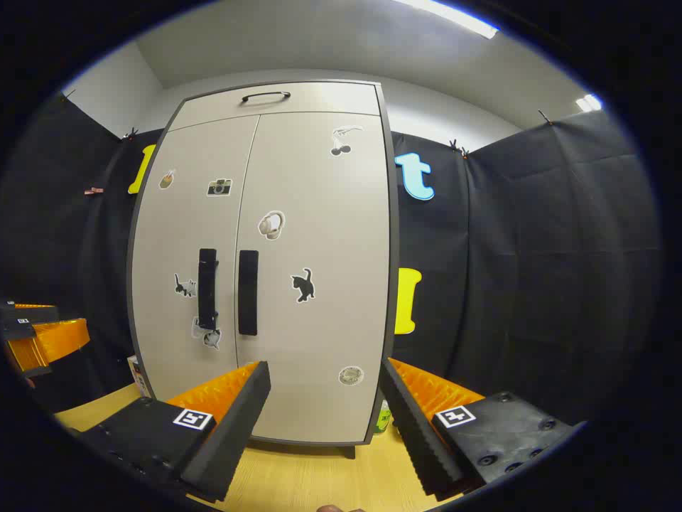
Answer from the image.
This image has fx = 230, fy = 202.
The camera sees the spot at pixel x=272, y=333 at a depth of 0.352m.
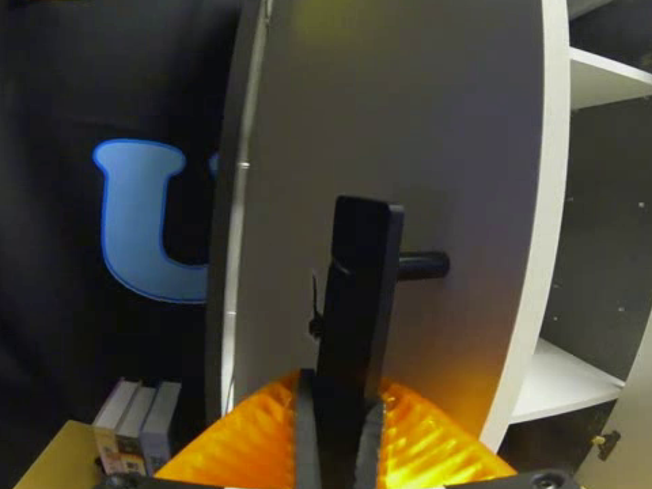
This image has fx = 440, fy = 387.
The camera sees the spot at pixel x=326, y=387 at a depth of 0.120m.
